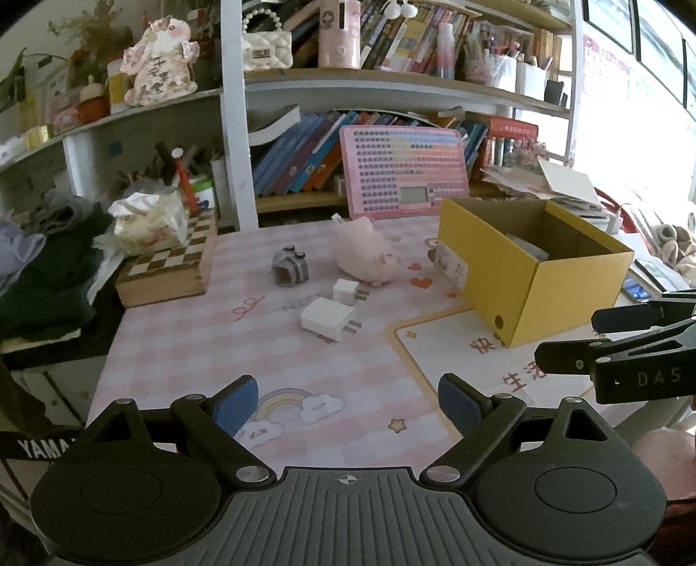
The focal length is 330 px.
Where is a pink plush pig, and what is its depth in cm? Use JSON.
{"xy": [366, 256], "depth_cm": 43.9}
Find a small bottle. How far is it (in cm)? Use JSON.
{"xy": [446, 30], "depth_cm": 53.7}
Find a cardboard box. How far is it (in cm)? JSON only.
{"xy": [527, 299], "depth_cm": 30.9}
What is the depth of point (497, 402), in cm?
9.6
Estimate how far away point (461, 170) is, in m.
0.72
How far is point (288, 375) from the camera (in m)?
0.32
